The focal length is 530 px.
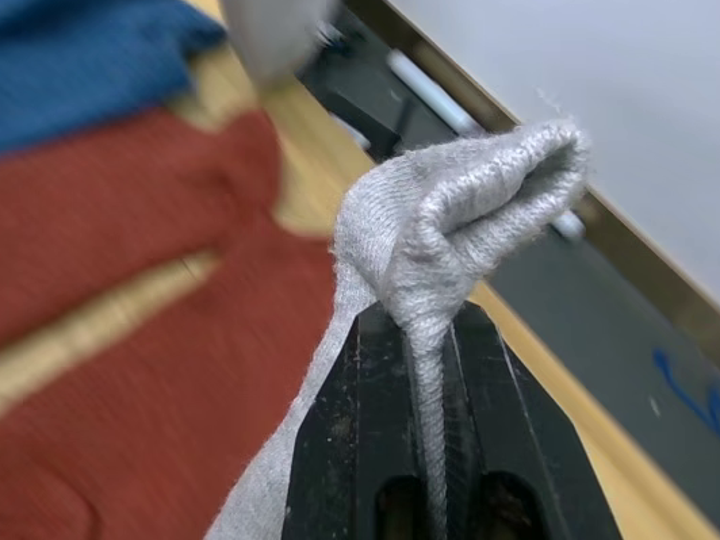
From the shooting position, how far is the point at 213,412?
0.183m

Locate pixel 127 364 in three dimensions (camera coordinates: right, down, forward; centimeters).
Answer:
(-8.2, 3.3, 18.8)

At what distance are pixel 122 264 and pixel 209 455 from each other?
0.270 ft

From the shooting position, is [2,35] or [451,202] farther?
[2,35]

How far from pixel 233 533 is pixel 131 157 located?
0.185 meters

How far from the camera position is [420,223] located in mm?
75

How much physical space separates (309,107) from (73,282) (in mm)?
145

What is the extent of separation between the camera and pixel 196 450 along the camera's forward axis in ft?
0.574

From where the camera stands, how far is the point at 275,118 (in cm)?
26.9

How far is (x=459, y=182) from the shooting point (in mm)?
77

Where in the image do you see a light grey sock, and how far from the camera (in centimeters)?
(458, 211), 7.8 centimeters

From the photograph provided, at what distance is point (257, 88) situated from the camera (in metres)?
0.277

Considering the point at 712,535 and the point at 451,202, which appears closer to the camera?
the point at 451,202

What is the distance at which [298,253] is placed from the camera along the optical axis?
226mm

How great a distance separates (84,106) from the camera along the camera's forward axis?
0.782 feet

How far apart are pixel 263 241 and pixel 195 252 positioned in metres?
0.028

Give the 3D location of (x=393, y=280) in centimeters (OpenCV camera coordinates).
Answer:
(0.5, 0.2, 7.8)
